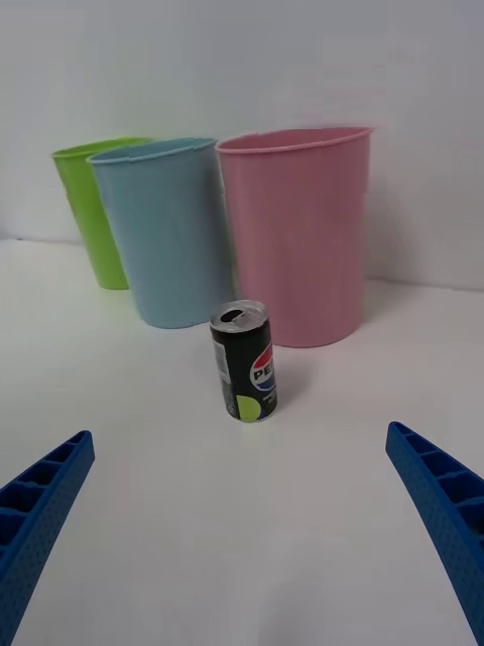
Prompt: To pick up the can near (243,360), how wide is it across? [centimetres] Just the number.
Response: 5.0

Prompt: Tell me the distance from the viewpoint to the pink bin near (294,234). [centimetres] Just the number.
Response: 39.5

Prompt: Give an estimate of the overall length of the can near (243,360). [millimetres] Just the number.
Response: 114

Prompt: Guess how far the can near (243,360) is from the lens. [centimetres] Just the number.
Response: 33.7

